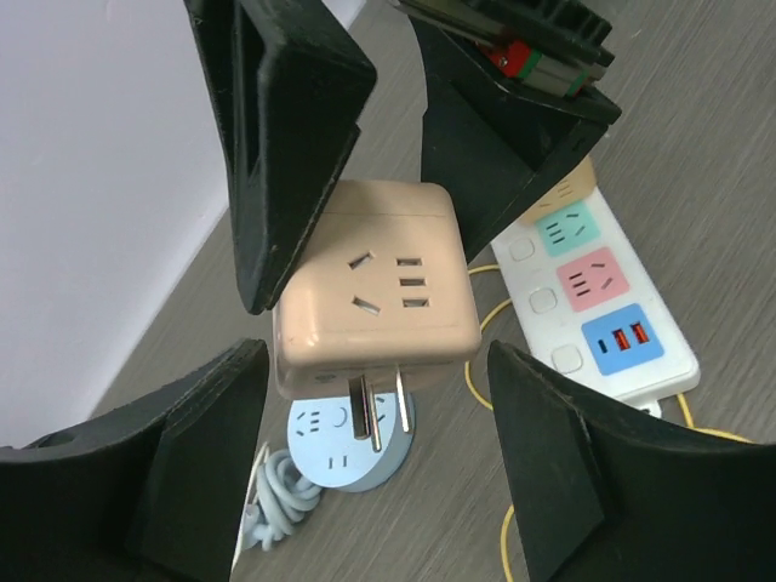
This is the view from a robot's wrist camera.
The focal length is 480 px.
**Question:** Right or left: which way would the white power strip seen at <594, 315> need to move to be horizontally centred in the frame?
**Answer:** left

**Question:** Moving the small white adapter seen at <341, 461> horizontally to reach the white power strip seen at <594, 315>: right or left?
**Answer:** right

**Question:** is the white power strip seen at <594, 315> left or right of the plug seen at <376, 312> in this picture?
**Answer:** right

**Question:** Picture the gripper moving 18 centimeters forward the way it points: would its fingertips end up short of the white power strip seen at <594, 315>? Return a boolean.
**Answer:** false

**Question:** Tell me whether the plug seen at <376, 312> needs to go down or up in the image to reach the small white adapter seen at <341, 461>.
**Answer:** down

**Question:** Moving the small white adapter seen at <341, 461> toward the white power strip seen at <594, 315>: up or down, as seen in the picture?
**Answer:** up

